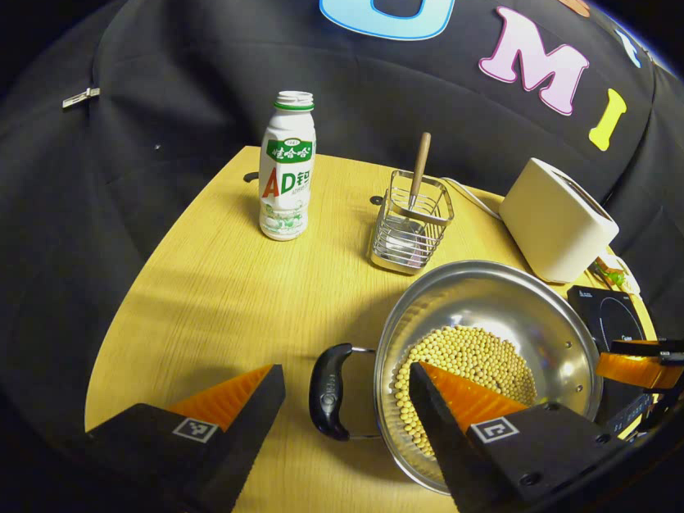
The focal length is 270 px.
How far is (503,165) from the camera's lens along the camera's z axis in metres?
0.609

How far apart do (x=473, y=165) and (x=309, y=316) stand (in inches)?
25.44

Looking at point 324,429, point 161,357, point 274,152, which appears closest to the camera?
point 324,429

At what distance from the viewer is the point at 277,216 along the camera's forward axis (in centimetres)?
28.5

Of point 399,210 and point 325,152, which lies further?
point 325,152

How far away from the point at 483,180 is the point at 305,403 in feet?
2.470

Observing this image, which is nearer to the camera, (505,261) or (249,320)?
(249,320)

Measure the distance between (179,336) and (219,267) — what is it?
0.098m

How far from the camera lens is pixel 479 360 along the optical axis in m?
0.234

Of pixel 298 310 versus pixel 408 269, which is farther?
pixel 408 269

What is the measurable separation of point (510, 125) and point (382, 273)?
62.1cm

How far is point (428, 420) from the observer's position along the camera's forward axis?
0.101 m

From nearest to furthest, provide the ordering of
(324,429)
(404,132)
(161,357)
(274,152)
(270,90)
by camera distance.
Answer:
1. (324,429)
2. (161,357)
3. (274,152)
4. (270,90)
5. (404,132)

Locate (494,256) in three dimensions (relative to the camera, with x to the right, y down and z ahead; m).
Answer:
(0.257, 0.002, 0.390)

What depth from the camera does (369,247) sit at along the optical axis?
335 mm

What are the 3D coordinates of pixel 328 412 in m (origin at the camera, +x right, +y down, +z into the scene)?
(-0.008, 0.108, 0.133)

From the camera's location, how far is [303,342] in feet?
0.751

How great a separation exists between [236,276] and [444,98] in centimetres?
61.3

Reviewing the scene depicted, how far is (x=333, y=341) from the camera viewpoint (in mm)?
236

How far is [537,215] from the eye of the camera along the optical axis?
1.229 feet

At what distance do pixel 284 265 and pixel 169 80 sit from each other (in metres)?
0.543

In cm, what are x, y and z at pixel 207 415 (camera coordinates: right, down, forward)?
(-5.8, 7.8, 8.3)

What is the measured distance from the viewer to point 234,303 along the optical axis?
0.788 feet
